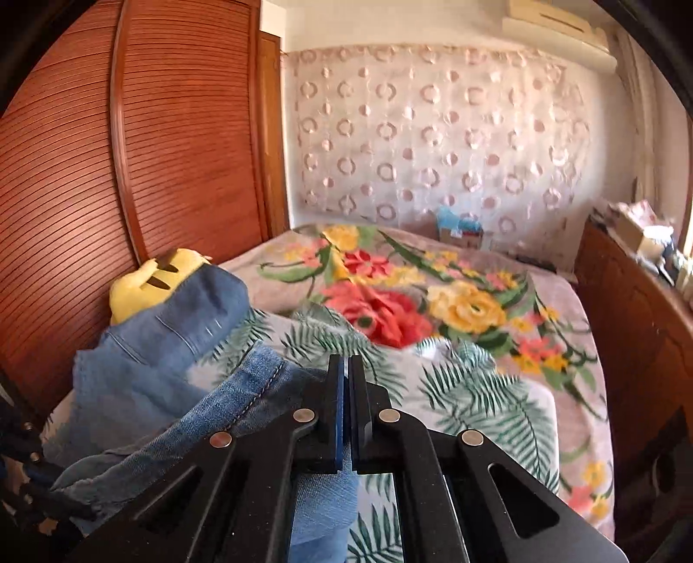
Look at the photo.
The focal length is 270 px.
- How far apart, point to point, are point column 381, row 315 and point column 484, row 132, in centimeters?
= 151.4
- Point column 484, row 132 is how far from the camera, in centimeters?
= 135.3
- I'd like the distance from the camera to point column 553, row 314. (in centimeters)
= 79.9
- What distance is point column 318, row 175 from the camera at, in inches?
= 78.7
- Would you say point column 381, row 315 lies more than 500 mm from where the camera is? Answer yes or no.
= Yes
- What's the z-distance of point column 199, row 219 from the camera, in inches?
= 35.6
